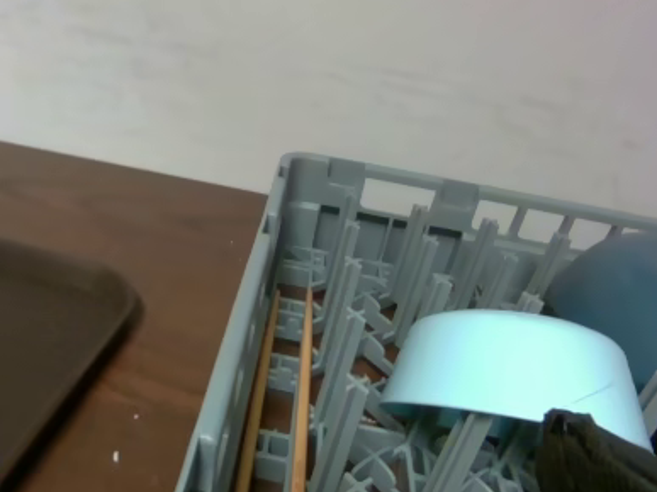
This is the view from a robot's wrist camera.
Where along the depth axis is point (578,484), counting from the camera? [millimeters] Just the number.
88
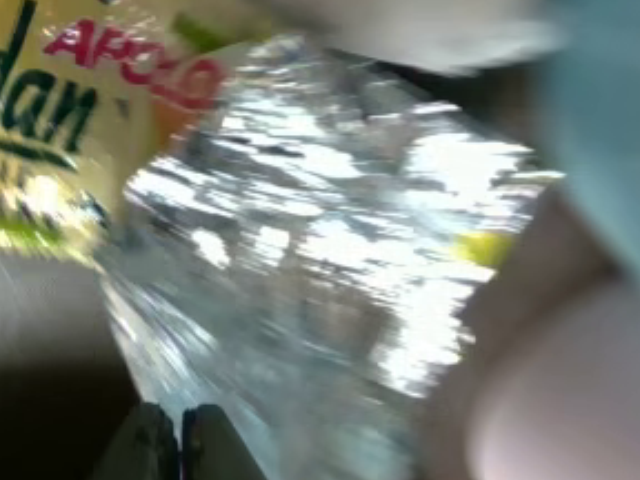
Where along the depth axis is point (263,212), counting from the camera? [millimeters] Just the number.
123
